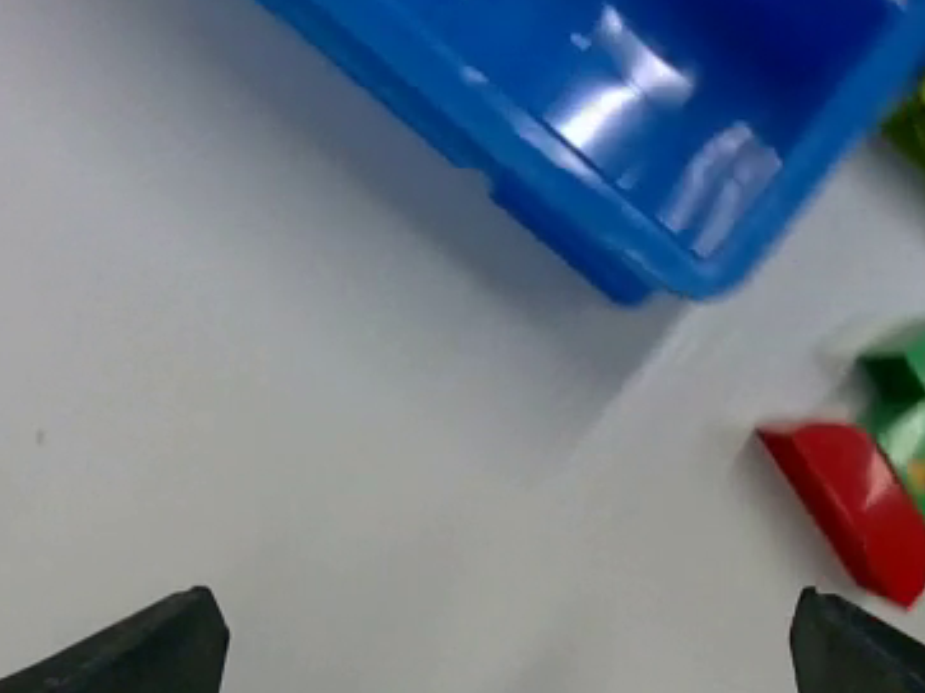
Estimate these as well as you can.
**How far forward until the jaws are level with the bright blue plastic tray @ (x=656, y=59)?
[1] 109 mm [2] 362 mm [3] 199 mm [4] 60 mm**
3

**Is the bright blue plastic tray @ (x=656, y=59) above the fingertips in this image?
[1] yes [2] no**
1

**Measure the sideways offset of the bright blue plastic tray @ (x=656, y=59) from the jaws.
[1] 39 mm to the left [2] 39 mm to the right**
2

